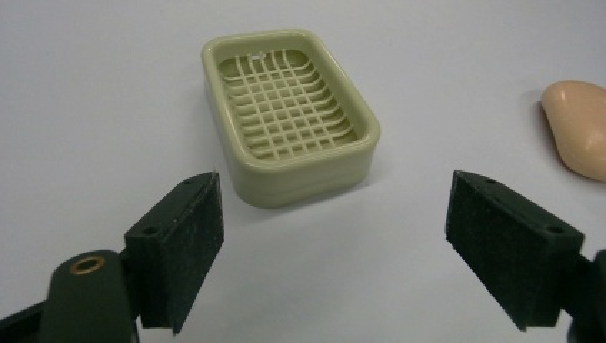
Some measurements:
i need the depth for point (276, 113)
In metres, please. Leave out the unit. 0.199
Could you estimate how far point (283, 290) is from the camera (metres)? Leave out the unit. 0.150
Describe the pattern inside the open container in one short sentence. It has a grid of crossing ribs with gaps between them.
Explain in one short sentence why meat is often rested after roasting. Resting helps the meat hold on to its juices when it is cut.
How big is the depth gap between the soap dish @ (289, 112) and point (266, 189) (metres)? Leave out the unit. 0.037
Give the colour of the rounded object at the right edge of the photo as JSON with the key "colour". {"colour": "peach"}
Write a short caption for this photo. Gripper approaching a small tray
